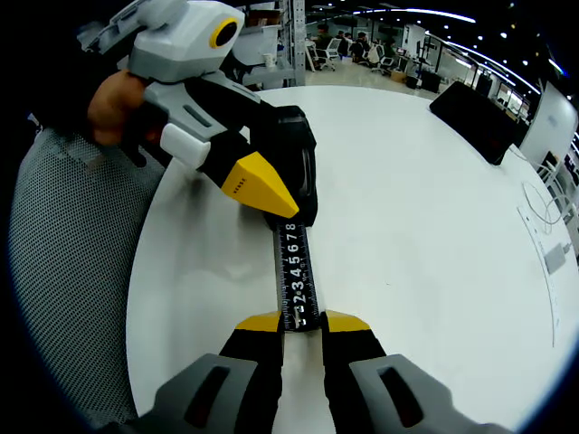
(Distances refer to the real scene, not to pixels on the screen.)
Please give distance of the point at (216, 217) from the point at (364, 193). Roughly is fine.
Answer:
148 mm.
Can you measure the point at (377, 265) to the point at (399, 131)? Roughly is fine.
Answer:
245 mm.
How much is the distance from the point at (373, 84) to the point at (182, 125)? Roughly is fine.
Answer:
3697 mm.
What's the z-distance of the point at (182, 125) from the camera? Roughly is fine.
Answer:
85 mm.
